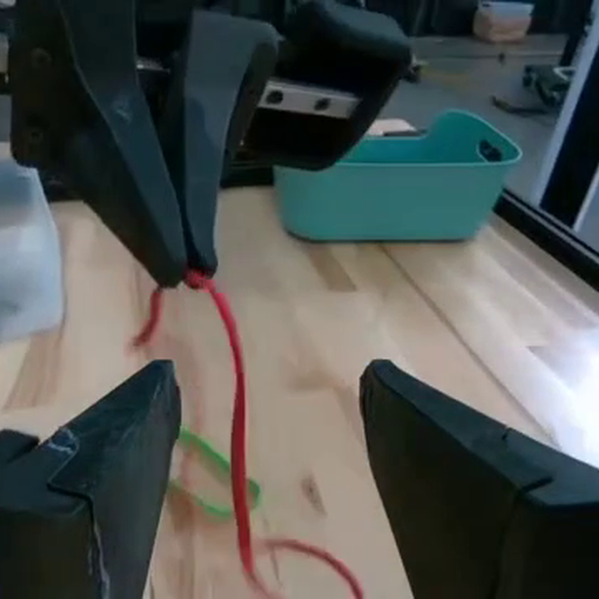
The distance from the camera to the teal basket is forty-four centimetres.
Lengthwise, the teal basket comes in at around twenty centimetres.
